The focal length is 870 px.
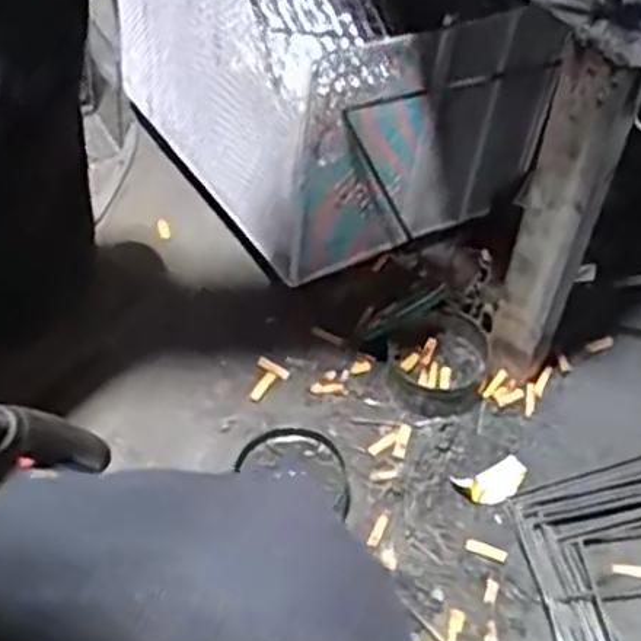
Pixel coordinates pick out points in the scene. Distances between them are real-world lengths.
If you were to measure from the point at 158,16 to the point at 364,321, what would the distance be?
1.133 feet

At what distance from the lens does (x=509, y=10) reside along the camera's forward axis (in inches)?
28.60

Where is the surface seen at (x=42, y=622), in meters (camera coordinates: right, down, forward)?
(-0.063, 0.070, 0.206)

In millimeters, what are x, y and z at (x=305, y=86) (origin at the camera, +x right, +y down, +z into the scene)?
(-10, -190, 738)

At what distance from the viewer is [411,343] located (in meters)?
0.849

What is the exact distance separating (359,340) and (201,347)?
154 mm

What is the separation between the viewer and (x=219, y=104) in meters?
0.833

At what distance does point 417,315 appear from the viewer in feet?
2.784

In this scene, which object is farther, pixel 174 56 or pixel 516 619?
pixel 174 56

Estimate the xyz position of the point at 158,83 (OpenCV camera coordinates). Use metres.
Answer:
(-0.160, -0.237, 0.928)

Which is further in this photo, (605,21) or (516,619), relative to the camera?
(516,619)

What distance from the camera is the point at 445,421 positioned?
78.9 centimetres

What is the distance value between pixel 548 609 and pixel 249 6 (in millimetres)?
539

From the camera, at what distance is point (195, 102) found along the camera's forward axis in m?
0.873

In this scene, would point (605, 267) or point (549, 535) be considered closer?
point (549, 535)

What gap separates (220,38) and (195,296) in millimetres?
249

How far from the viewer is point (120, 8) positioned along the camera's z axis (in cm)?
94.8

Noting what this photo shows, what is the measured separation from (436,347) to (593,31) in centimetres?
38.4

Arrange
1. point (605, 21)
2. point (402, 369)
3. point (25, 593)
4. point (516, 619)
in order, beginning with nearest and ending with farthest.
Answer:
point (25, 593) < point (605, 21) < point (516, 619) < point (402, 369)

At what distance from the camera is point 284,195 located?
2.602 feet

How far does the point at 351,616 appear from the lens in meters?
0.212

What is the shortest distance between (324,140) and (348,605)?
0.605 m

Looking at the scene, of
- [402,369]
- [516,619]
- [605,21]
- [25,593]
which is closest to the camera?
[25,593]
